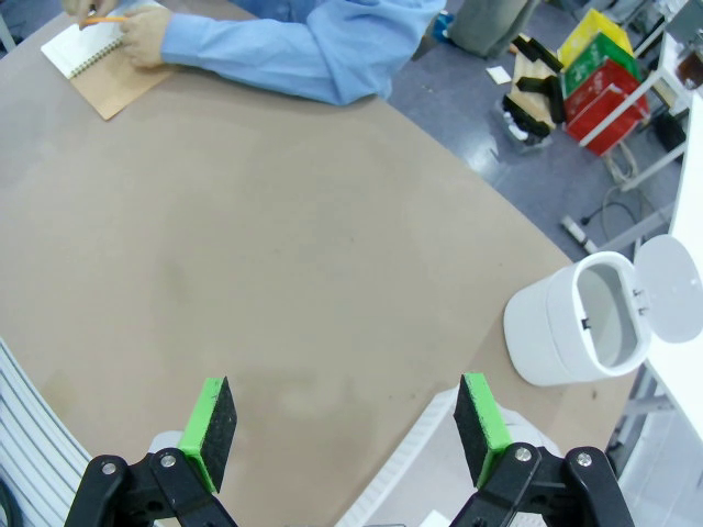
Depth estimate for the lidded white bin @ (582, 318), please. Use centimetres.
about 35.3 centimetres

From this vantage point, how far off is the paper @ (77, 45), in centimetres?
about 47.6 centimetres

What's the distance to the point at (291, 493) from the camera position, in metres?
about 0.373 metres

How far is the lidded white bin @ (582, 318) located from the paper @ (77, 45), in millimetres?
about 825 millimetres

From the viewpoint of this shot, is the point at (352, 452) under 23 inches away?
yes

